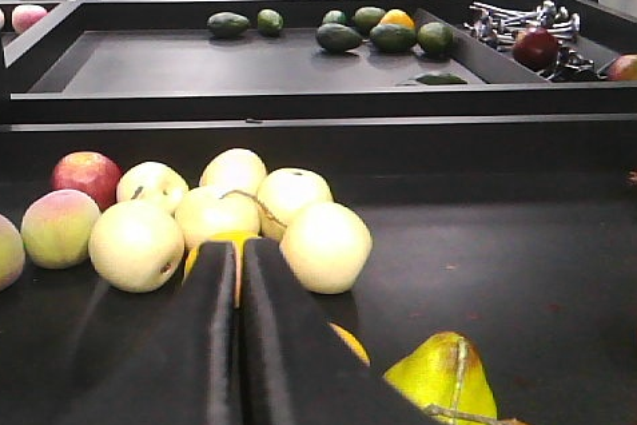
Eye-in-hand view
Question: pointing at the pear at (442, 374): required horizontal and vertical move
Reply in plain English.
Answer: 0.128 m to the right and 0.213 m down in the gripper's own frame.

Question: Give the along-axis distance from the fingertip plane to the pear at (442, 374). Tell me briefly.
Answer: Approximately 0.216 m.

